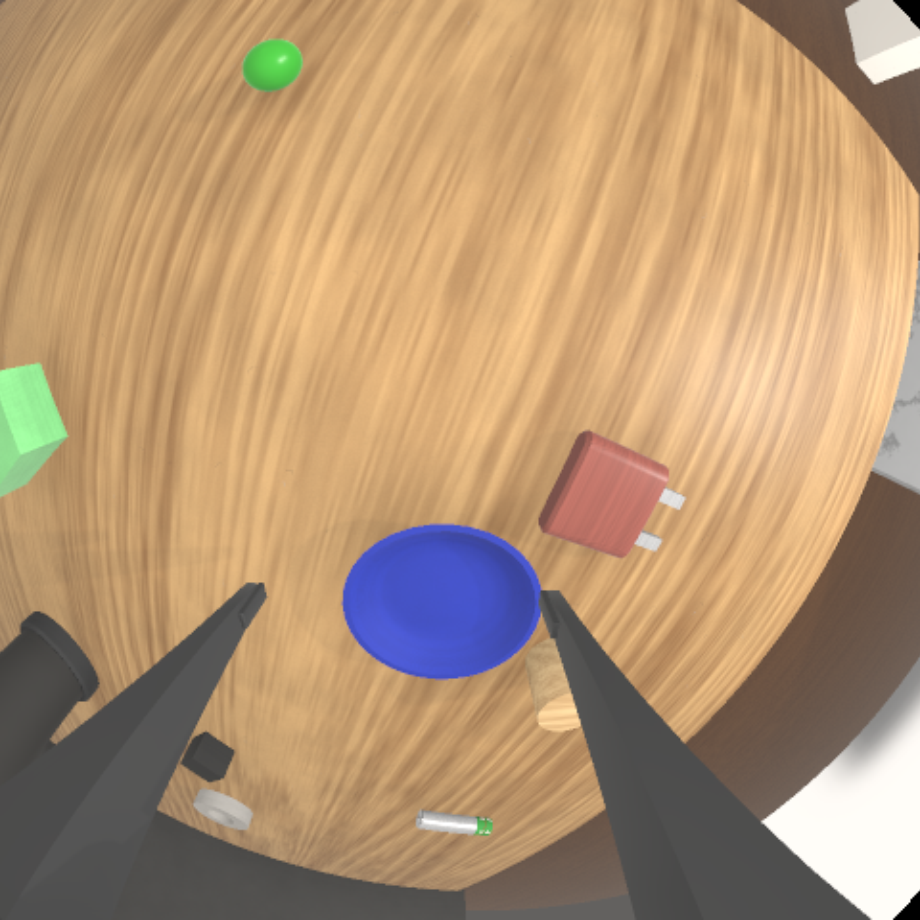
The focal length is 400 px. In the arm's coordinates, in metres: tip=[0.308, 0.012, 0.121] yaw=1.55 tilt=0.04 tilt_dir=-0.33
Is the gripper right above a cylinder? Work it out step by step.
Cylinder: pixel (551, 689)
Where the gripper would land: (413, 504)
Error right in the image: about 0.062 m
Error up in the image: about -0.079 m
Image right, in the arm's axes = (cos(yaw), sin(yaw)) = (cos(1.55), sin(1.55)) = (0.021, 1.000)
Image up, in the arm's axes = (-sin(yaw), cos(yaw)) = (-1.000, 0.021)
Move = error right * image right + error up * image up = 0.062 * (0.021, 1.000) + (-0.079) * (-1.000, 0.021) = (0.080, 0.060) m
Goal = tip + move = (0.308, 0.012) + (0.080, 0.060) = (0.388, 0.072) m
Length of the move = sqrt(0.080^2 + 0.060^2) = 0.100 m
Lined up (within 0.02 m)? 0.100 >= 0.02, so no
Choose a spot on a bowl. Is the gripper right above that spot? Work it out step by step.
Bowl: pixel (441, 600)
Where the gripper would land: (413, 504)
Error right in the image: about 0.012 m
Error up in the image: about -0.046 m
Image right, in the arm's axes = (cos(yaw), sin(yaw)) = (cos(1.55), sin(1.55)) = (0.021, 1.000)
Image up, in the arm's axes = (-sin(yaw), cos(yaw)) = (-1.000, 0.021)
Move = error right * image right + error up * image up = 0.012 * (0.021, 1.000) + (-0.046) * (-1.000, 0.021) = (0.046, 0.011) m
Goal = tip + move = (0.308, 0.012) + (0.046, 0.011) = (0.354, 0.023) m
Length of the move = sqrt(0.046^2 + 0.011^2) = 0.047 m
Lined up (within 0.02 m)? 0.047 >= 0.02, so no
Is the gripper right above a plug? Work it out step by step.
Plug: pixel (606, 497)
Where the gripper would land: (413, 504)
Error right in the image: about 0.077 m
Error up in the image: about 0.009 m
Image right, in the arm's axes = (cos(yaw), sin(yaw)) = (cos(1.55), sin(1.55)) = (0.021, 1.000)
Image up, in the arm's axes = (-sin(yaw), cos(yaw)) = (-1.000, 0.021)
Move = error right * image right + error up * image up = 0.077 * (0.021, 1.000) + 0.009 * (-1.000, 0.021) = (-0.007, 0.077) m
Goal = tip + move = (0.308, 0.012) + (-0.007, 0.077) = (0.301, 0.089) m
Length of the move = sqrt((-0.007)^2 + 0.077^2) = 0.077 m
Lined up (within 0.02 m)? 0.077 >= 0.02, so no
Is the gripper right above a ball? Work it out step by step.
Ball: pixel (273, 66)
Where the gripper would land: (413, 504)
Error right in the image: about -0.054 m
Error up in the image: about 0.183 m
Image right, in the arm's axes = (cos(yaw), sin(yaw)) = (cos(1.55), sin(1.55)) = (0.021, 1.000)
Image up, in the arm's axes = (-sin(yaw), cos(yaw)) = (-1.000, 0.021)
Move = error right * image right + error up * image up = -0.054 * (0.021, 1.000) + 0.183 * (-1.000, 0.021) = (-0.184, -0.050) m
Goal = tip + move = (0.308, 0.012) + (-0.184, -0.050) = (0.124, -0.038) m
Length of the move = sqrt((-0.184)^2 + (-0.050)^2) = 0.191 m
Lined up (within 0.02 m)? 0.191 >= 0.02, so no
